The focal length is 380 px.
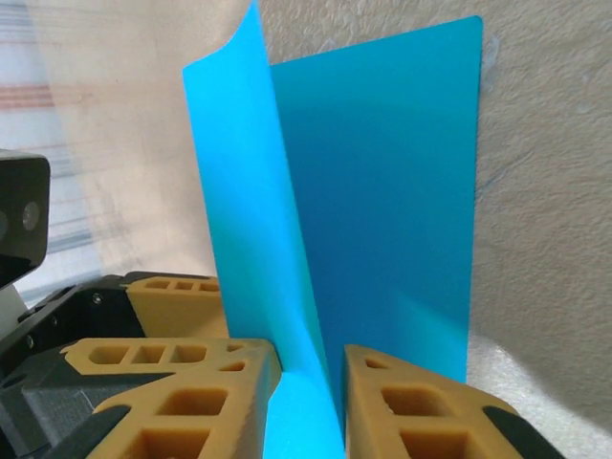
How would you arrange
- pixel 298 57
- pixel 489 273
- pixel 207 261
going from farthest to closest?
1. pixel 207 261
2. pixel 298 57
3. pixel 489 273

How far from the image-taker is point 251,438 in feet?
0.245

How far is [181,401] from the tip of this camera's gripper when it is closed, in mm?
33

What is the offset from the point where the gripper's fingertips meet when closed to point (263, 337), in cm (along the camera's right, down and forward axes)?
(-1.4, 0.2, 2.9)

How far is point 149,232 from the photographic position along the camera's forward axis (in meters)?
0.304

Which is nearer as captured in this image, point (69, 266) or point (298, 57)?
point (298, 57)

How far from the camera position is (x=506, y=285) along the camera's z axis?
8.3cm

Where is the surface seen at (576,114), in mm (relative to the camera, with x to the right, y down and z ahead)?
(47, -20, 65)

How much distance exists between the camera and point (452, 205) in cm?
8.7

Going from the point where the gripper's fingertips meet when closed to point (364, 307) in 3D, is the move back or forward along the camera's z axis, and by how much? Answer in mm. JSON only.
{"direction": "forward", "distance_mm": 26}

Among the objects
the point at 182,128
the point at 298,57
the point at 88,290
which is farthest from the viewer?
the point at 182,128

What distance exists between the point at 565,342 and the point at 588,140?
0.041 metres

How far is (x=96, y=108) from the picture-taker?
0.335m

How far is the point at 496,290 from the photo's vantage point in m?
0.085

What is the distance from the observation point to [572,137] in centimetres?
6.6

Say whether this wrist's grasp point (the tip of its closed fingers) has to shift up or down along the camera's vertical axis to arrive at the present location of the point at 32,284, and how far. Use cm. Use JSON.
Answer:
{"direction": "down", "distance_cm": 5.5}

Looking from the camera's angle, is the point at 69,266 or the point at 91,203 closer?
the point at 91,203

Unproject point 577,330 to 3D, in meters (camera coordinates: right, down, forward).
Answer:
(0.054, 0.020, 0.074)

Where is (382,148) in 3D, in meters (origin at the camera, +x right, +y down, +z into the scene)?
(0.021, -0.021, 0.098)

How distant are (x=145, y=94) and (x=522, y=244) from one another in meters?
0.222

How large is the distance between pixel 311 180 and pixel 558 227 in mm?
71

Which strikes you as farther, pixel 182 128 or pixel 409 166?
pixel 182 128

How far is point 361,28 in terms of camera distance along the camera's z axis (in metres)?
0.094

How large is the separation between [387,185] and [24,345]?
124 millimetres

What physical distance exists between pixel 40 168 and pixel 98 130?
0.244 metres

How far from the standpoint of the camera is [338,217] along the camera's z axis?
0.118 m
